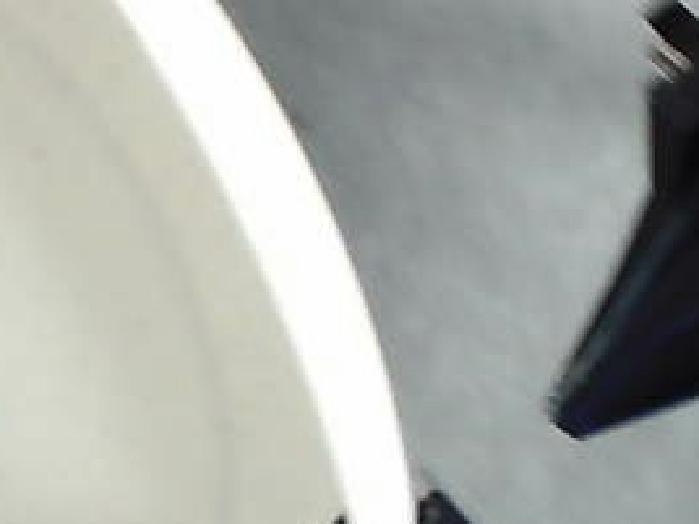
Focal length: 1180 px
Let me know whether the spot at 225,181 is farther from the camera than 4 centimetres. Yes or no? Yes
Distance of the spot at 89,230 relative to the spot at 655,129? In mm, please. 177
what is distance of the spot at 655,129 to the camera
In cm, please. 28.3
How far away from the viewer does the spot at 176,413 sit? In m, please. 0.145
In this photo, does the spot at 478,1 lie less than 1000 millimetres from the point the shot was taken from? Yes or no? Yes
